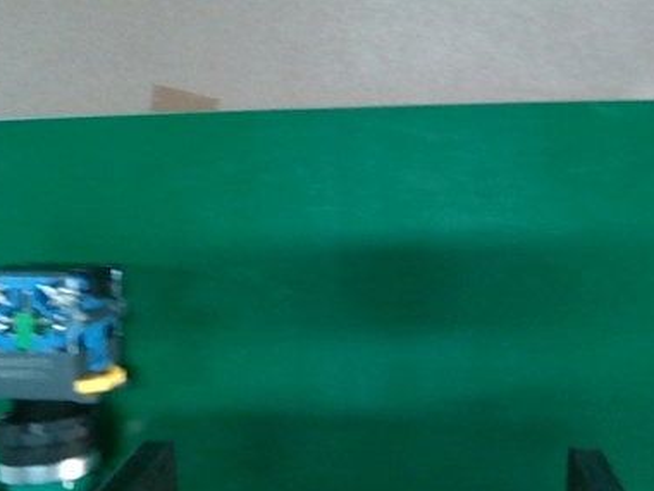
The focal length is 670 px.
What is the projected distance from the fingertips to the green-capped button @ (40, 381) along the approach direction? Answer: 4.4 cm
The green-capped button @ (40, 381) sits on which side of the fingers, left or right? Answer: left
